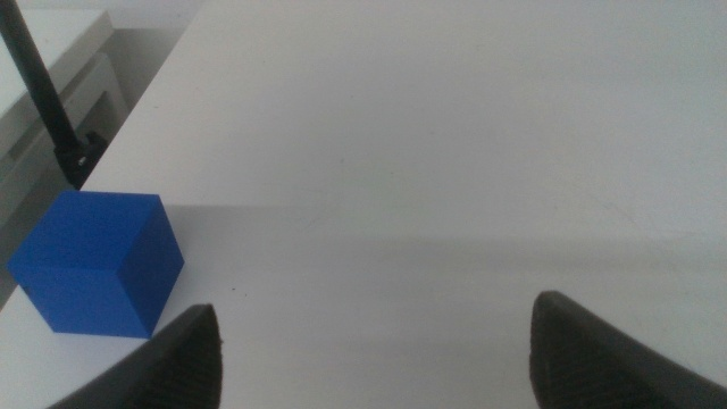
Q: From the camera, how far is the blue cube at 98,264? Use millimetres.
A: approx. 212 millimeters
Q: How much farther forward along the approach axis is the thin black rod at 47,97 than the fingertips? Use millimetres.
A: approx. 304 millimeters
Q: You're trying to reach the thin black rod at 47,97. Move left or right?
A: left
Q: How far do I need to slide sideways to line up with the blue cube at 98,264? Use millimetres.
A: 113 millimeters to the left
Q: For alignment with the thin black rod at 47,97, how much vertical motion in the tool frame does the gripper need? Use millimetres.
A: 1 millimeter up
